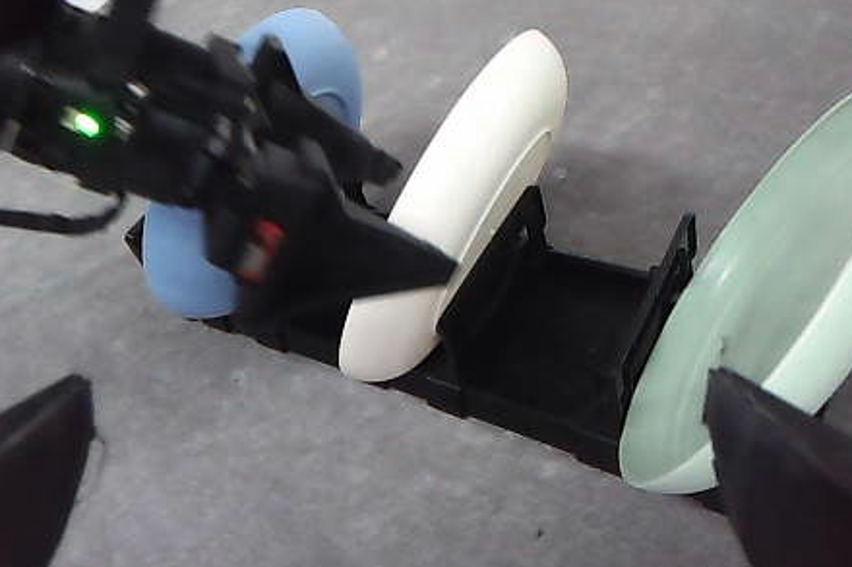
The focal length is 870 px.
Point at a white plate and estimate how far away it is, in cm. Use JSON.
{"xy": [488, 149], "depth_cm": 33.0}
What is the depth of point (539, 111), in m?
0.355
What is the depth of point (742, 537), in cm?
11.1
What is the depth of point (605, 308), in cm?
49.5
